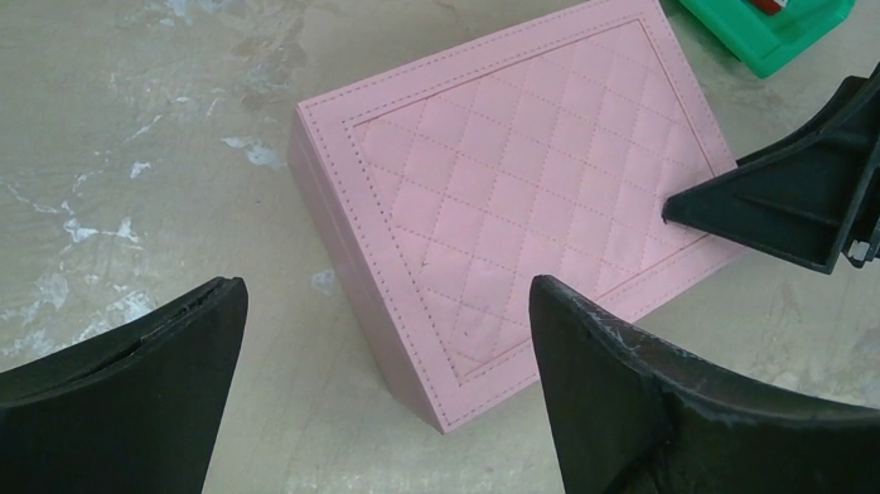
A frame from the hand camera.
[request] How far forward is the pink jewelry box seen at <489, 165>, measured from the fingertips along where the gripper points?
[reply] 11.7 centimeters
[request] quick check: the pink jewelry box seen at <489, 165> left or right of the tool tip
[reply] right
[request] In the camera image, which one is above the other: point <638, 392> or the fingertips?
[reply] the fingertips
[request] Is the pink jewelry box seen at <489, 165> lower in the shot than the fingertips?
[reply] no
